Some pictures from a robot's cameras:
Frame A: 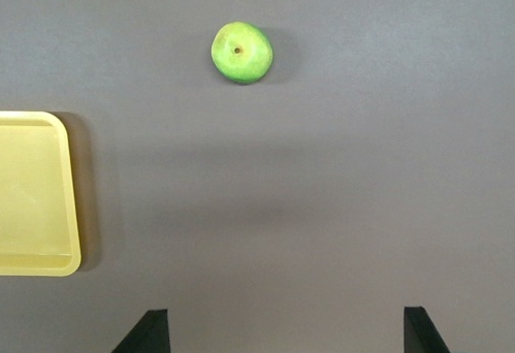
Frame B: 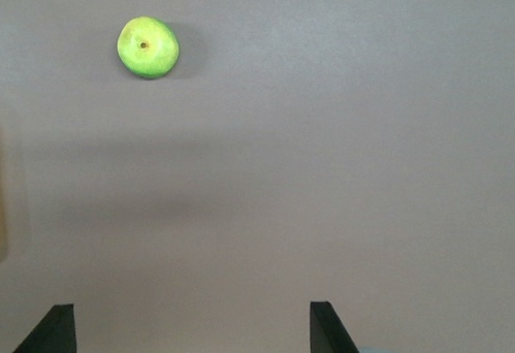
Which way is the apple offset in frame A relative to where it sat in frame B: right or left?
Right.
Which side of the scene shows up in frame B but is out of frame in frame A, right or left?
Right.
